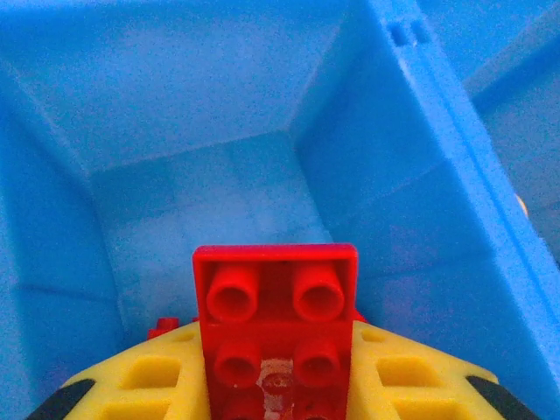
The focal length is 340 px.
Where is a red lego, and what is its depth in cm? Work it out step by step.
Position in the image: (276, 310)
Edge pixels: (201, 332), (351, 332)
Size in the image = 351 − 201 = 150 px
Real size ≈ 3.0 cm
Distance = focal length × real size ÷ size in the image = 340 × 3.0 ÷ 150 = 6.8 cm
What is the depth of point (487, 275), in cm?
11.2
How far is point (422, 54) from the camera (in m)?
0.13
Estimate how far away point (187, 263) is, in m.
0.19
